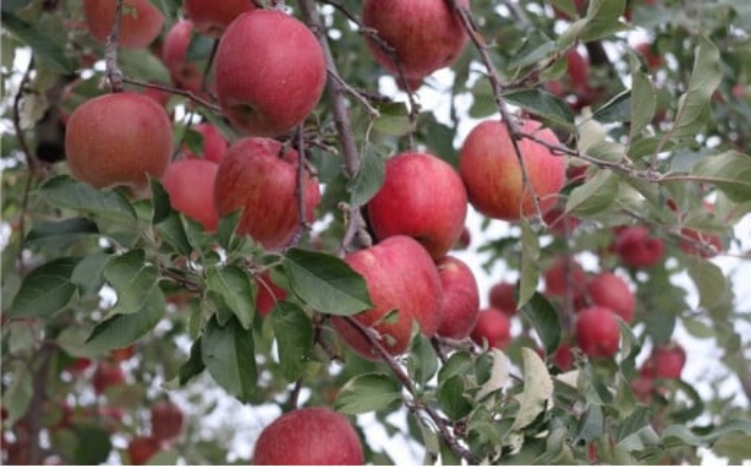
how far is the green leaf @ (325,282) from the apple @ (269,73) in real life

roughly 164 mm

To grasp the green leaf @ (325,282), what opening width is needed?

roughly 37 mm

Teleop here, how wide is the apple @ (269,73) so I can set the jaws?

roughly 79 mm

